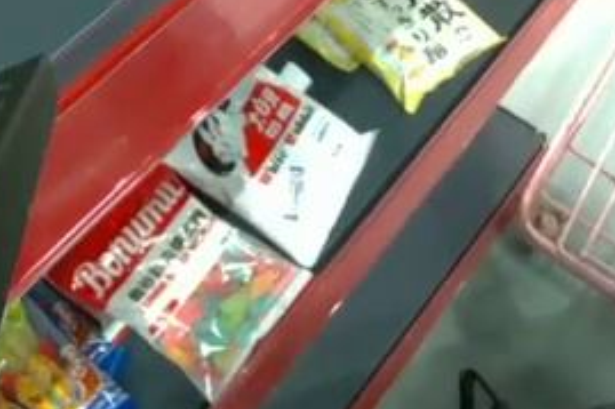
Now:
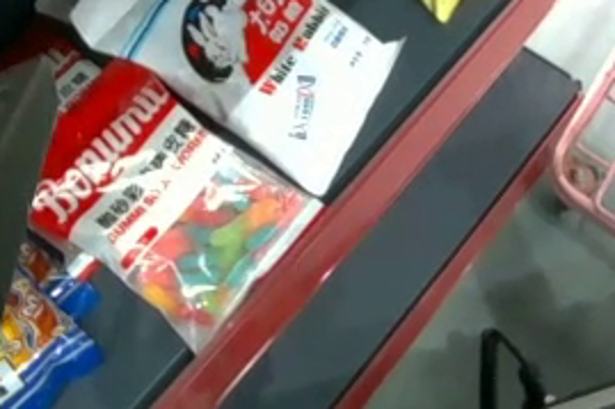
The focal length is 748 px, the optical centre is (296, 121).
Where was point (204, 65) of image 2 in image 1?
[212, 160]
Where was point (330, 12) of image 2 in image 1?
[315, 110]
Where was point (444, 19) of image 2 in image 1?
[412, 111]
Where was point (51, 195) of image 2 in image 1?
[90, 274]
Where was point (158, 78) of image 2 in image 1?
[175, 173]
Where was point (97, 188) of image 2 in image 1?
[127, 267]
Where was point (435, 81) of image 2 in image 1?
[404, 164]
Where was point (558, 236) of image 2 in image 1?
[527, 277]
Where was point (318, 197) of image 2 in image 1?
[308, 268]
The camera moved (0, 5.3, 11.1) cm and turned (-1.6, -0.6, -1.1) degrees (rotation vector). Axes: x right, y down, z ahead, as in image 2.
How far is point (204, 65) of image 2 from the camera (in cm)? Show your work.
In image 1: (212, 160)
Lens distortion: small
Corrected for the turn = (212, 160) rotated by (1.6, 0.6, 1.1) degrees = (219, 138)
Shift in y = 138 - 65 = 73 px
Pixels from centre = 138 - 121 = 17 px
Depth = (focal length * move down - pixels from centre * move ahead) / shift = (748 * 5.3 - 17 * 11.1) / 73 = (3964.4 - 188.7) / 73 = 3775.7 / 73 = 51.7 cm
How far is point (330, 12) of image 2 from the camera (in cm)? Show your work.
In image 1: (315, 110)
Lens distortion: small
Corrected for the turn = (315, 110) rotated by (1.6, 0.6, 1.1) degrees = (323, 90)
Shift in y = 90 - 12 = 78 px
Pixels from centre = 90 - 121 = -31 px
Depth = (focal length * move down - pixels from centre * move ahead) / shift = (748 * 5.3 - (-31) * 11.1) / 78 = (3964.4 - (-344.1)) / 78 = 4308.5 / 78 = 55.2 cm
